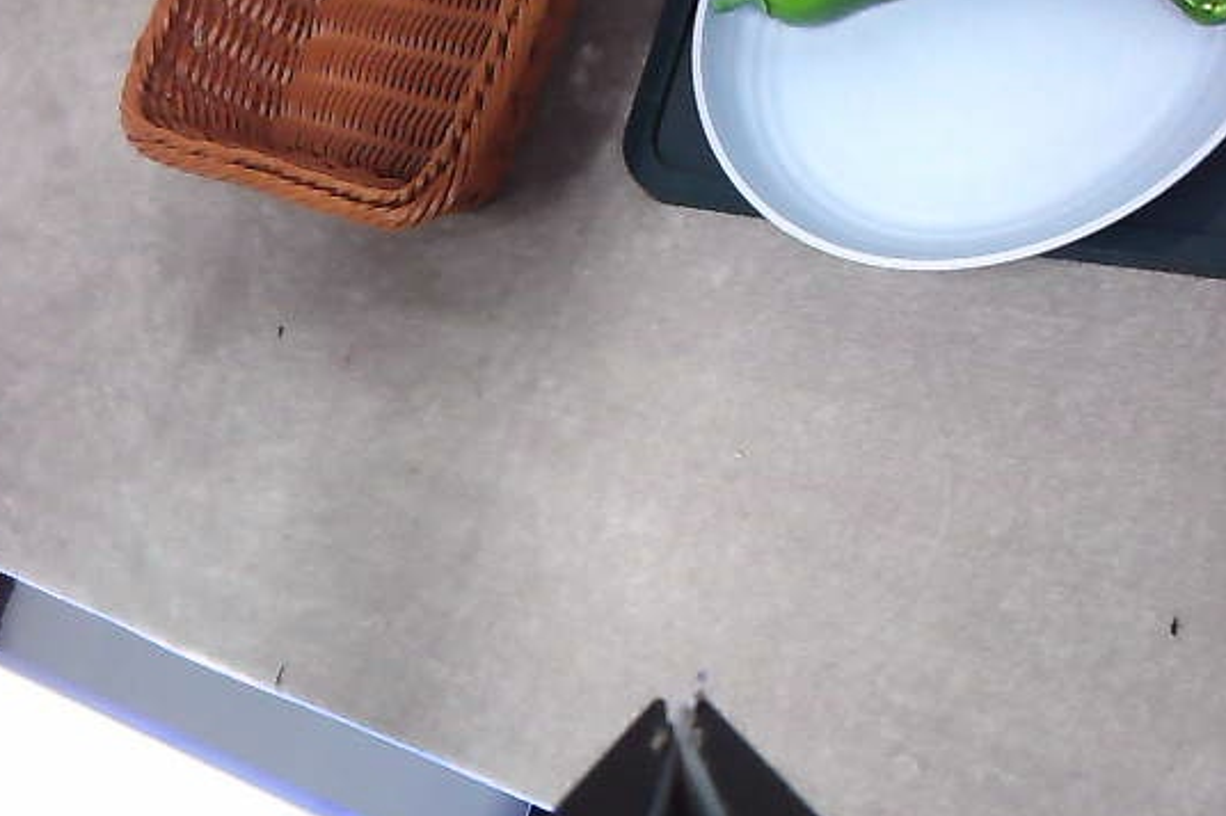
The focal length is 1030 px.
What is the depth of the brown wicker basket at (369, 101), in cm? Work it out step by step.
Actual span: about 18.1 cm
Opposite edges: (122, 105), (531, 105)
Span in pixels = 531 - 122 = 409 px
Depth = focal length * actual span / span in pixels = 1030 * 18.1 / 409 = 45.6 cm
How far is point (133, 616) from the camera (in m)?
0.49
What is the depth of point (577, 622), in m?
0.40
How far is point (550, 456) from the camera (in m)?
0.42
